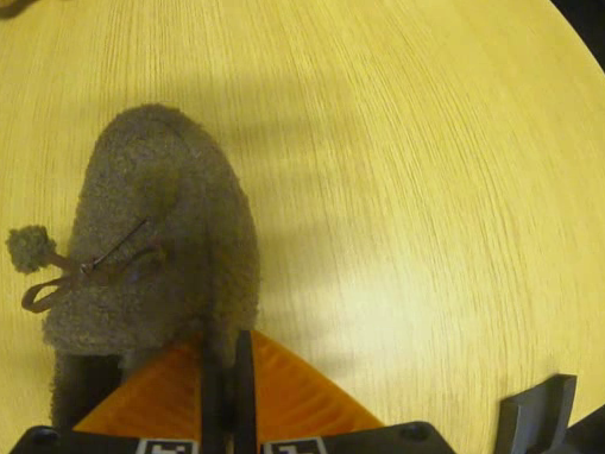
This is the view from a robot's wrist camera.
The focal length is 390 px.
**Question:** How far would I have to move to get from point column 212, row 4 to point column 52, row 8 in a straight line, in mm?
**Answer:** 167

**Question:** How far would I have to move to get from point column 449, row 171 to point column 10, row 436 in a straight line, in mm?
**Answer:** 371

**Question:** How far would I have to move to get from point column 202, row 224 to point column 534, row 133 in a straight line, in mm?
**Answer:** 263

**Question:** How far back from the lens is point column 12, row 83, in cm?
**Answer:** 23.9

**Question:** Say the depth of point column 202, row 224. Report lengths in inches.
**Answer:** 5.9

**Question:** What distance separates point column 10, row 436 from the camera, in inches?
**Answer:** 7.0

